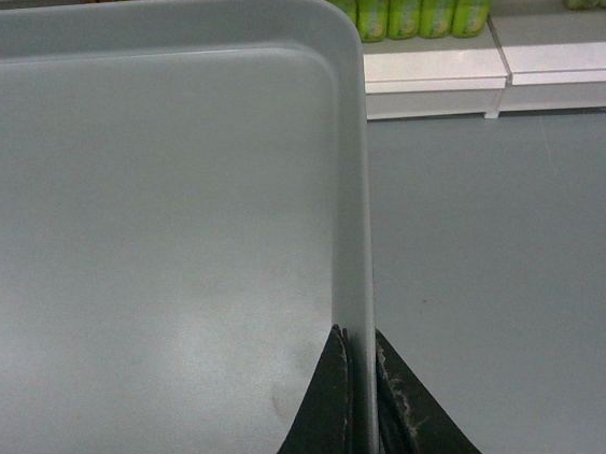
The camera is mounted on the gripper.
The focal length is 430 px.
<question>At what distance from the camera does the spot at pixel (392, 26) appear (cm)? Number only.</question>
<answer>133.1</answer>
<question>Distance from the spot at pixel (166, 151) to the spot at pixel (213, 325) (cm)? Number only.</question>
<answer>6.0</answer>
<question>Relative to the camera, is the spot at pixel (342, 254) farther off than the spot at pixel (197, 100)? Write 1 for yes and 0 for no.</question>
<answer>0</answer>
